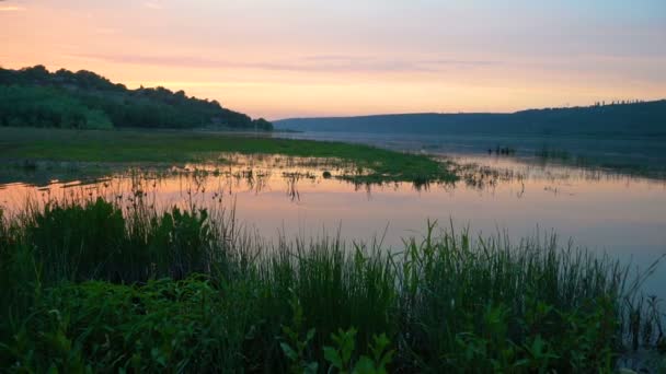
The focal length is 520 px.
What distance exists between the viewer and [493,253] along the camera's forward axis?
542 cm

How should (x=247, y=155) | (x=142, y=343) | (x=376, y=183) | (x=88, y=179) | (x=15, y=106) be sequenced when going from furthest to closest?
(x=15, y=106)
(x=247, y=155)
(x=376, y=183)
(x=88, y=179)
(x=142, y=343)

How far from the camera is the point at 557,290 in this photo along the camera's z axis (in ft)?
18.0

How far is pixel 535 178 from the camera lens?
24375 mm

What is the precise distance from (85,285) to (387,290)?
8.88 feet

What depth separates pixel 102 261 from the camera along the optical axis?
6.79m

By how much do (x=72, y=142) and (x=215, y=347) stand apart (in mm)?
34956

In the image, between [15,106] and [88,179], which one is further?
[15,106]

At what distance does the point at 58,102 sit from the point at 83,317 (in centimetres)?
8544

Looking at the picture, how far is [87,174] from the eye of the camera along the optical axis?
19172 mm

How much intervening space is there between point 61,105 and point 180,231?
80093 mm

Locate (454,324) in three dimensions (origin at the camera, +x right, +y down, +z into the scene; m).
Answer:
(0.99, 1.13, 4.26)

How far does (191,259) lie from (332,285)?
338cm

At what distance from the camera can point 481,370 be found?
345cm

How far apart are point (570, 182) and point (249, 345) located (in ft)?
74.1

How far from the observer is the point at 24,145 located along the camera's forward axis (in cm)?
3012

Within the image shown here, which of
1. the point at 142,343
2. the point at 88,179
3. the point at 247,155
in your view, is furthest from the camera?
the point at 247,155

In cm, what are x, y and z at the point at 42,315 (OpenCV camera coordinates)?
(-230, 102, 410)

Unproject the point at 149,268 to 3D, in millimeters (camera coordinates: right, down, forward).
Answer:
(-2491, 1108, 7043)

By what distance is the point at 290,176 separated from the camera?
855 inches

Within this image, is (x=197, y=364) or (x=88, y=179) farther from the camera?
(x=88, y=179)

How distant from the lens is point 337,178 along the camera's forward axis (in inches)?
848

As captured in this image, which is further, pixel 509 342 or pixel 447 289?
pixel 447 289
